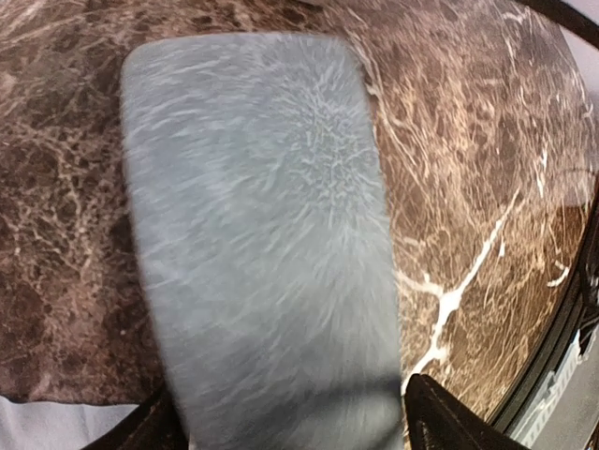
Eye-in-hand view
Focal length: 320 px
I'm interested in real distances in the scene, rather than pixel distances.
distance from the spot at pixel x=147, y=376 to the spot at pixel x=116, y=228 is roughly 5 cm
In the depth comparison of the spot at pixel x=425, y=311 and the spot at pixel x=116, y=228, the closer one is the spot at pixel x=116, y=228.
As the crow flies, the spot at pixel x=497, y=70 to the spot at pixel x=359, y=39 is 12 cm.
distance from the spot at pixel x=429, y=303 to the spot at pixel x=77, y=214 is roughly 15 cm
